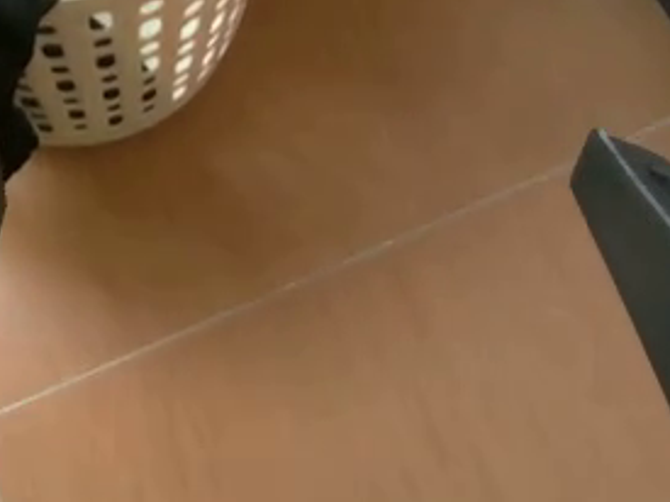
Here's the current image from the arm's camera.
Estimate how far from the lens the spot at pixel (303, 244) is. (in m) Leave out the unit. 0.746
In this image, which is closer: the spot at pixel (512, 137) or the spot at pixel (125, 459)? spot at pixel (125, 459)
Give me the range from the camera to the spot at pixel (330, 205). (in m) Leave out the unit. 0.762
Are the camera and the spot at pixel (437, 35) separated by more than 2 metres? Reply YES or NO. NO
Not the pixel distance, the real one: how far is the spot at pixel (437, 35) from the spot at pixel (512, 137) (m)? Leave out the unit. 0.134
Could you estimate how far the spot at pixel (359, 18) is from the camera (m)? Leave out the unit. 0.824
